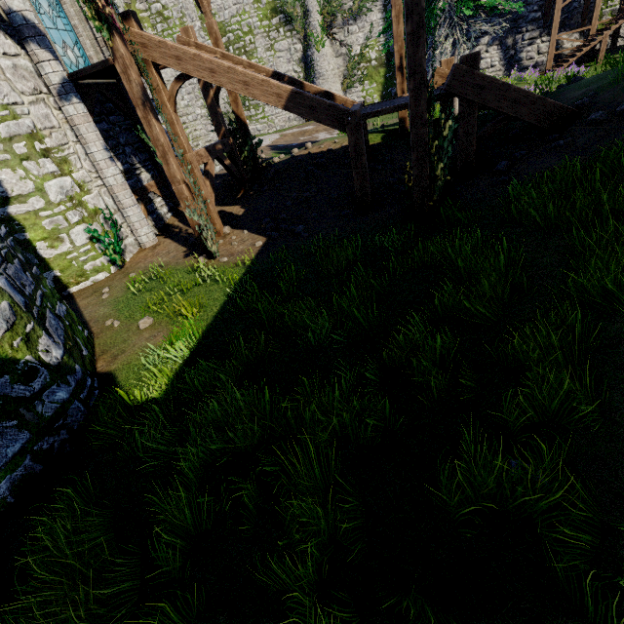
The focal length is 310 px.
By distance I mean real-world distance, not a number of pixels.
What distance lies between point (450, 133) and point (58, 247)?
10.6 meters

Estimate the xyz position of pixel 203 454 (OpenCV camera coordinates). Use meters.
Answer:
(-1.27, 1.67, 3.66)

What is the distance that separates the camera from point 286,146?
2228 centimetres

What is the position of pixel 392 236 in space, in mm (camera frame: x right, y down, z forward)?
(1812, -1702, 7027)

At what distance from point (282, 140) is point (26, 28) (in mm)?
18936

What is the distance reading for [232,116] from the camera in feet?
105

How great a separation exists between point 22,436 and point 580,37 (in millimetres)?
36386

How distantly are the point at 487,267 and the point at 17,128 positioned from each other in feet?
37.2

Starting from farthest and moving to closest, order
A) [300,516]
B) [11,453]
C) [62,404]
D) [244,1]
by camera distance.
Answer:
1. [244,1]
2. [62,404]
3. [11,453]
4. [300,516]

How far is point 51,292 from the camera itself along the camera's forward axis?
19.4 feet

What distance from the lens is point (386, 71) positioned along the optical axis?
28062 mm

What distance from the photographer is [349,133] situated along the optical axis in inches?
317

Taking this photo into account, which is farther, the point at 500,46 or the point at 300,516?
the point at 500,46

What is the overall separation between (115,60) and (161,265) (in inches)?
197

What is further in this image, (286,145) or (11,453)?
(286,145)

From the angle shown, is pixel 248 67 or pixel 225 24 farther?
pixel 225 24

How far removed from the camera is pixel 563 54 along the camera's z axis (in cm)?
2292

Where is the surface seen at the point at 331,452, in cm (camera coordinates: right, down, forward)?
(19, 141, 313)

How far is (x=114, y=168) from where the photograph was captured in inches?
389

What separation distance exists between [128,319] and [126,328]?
41 centimetres

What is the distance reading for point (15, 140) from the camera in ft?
25.9

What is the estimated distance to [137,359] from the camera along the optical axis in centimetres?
580

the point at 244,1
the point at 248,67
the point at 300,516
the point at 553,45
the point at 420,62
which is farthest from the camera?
the point at 244,1
